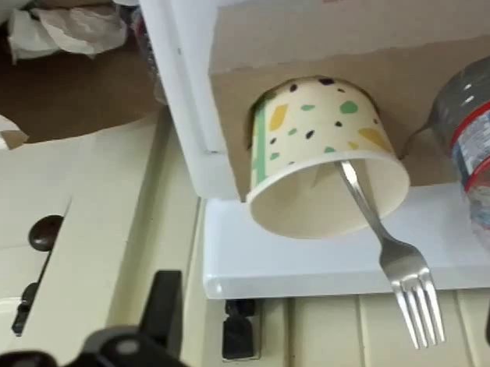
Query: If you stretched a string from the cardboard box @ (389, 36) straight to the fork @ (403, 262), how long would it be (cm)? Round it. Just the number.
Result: 13
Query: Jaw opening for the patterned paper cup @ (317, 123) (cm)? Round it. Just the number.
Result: 8
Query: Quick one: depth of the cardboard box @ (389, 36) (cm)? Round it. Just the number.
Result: 31
